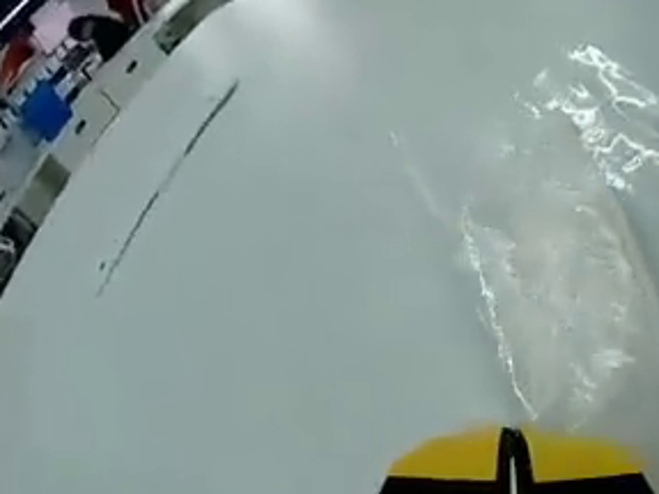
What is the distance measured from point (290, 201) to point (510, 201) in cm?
15.8

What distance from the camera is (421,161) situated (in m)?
0.266

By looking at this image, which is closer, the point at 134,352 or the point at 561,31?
the point at 561,31

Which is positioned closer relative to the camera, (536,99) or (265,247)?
(536,99)

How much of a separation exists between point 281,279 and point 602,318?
179mm

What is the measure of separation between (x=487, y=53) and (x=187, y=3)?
9.218 feet

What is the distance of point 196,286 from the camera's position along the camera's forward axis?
1.112 feet

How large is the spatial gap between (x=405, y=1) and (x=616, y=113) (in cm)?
30.5

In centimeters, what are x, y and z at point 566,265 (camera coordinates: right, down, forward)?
(9.1, 0.8, 17.3)

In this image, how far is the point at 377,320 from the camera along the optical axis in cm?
21.9

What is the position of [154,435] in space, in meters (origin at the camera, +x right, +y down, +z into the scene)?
(-0.118, 0.115, 0.278)

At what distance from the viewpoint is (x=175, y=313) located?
337 mm

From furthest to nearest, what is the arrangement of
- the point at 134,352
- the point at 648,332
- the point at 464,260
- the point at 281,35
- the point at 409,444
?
the point at 281,35 → the point at 134,352 → the point at 464,260 → the point at 409,444 → the point at 648,332

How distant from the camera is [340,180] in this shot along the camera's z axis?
30.2cm

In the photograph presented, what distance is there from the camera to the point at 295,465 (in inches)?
7.97

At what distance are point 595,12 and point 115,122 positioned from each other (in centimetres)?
98.2

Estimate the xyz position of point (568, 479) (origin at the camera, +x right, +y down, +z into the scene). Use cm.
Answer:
(4.1, 4.5, 7.6)

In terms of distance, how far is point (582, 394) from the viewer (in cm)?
14.3

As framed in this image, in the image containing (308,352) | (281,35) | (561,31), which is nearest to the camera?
(308,352)

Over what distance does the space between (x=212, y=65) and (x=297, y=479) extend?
0.669m

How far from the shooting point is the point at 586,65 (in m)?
0.229

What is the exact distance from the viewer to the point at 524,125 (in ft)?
0.760

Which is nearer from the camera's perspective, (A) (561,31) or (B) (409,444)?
(B) (409,444)
